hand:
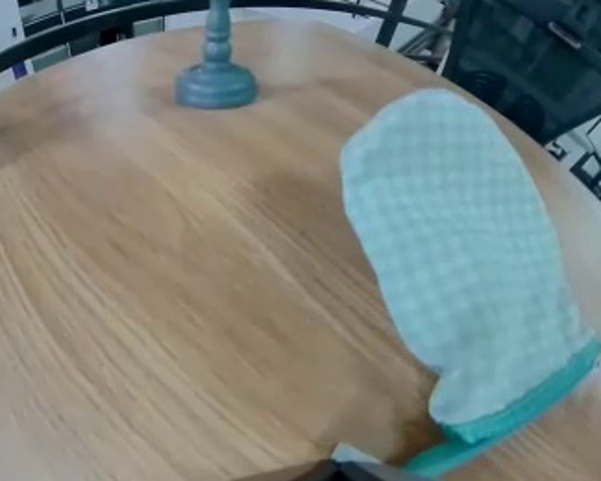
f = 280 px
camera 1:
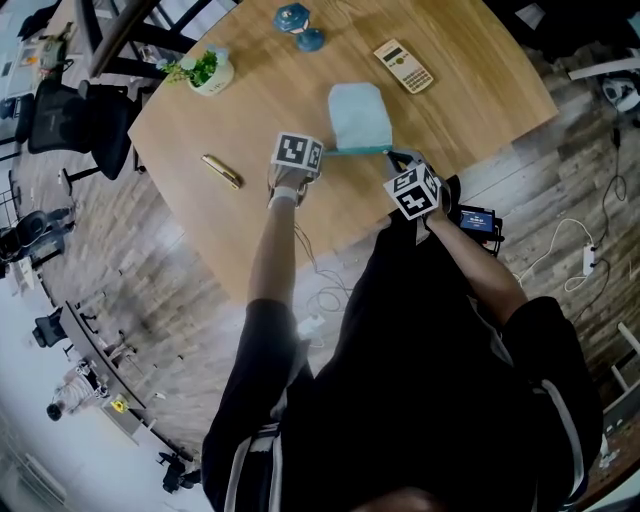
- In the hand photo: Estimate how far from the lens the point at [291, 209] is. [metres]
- Depth: 0.169 meters.
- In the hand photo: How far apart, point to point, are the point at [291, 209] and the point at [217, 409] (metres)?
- I get 0.115 meters.
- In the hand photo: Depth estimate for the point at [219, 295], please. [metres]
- Approximately 0.125 meters.
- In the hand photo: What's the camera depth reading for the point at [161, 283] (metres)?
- 0.125 meters from the camera.
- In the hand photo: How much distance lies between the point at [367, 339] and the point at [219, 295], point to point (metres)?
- I'd say 0.071 meters.
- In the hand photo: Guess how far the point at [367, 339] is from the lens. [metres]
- Its depth is about 0.120 meters.
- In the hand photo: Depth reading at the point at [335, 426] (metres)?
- About 0.092 meters from the camera.
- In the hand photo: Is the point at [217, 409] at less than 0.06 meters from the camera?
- no
